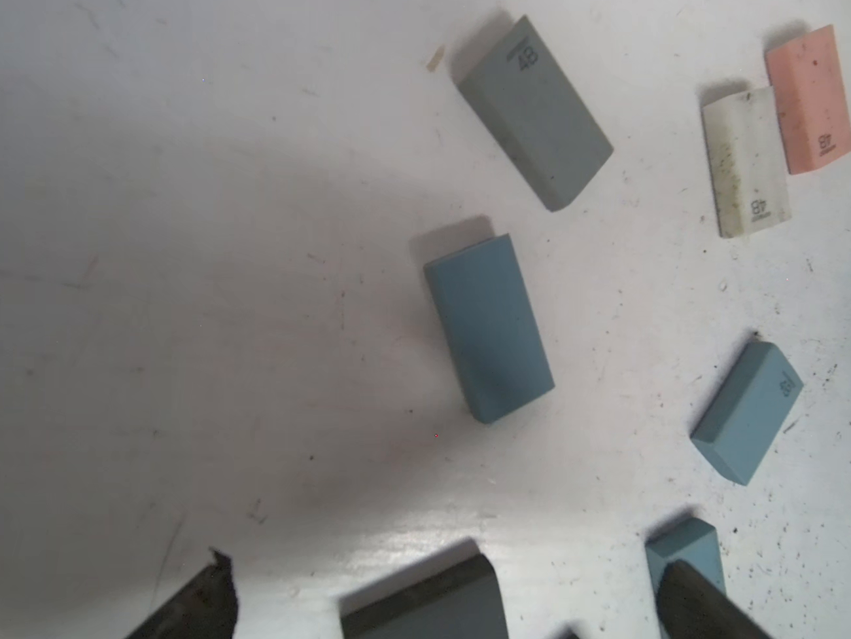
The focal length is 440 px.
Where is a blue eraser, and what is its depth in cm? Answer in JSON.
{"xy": [755, 399], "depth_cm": 15.8}
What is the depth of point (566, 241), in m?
0.139
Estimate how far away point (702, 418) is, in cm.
16.3
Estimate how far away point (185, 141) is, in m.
0.102
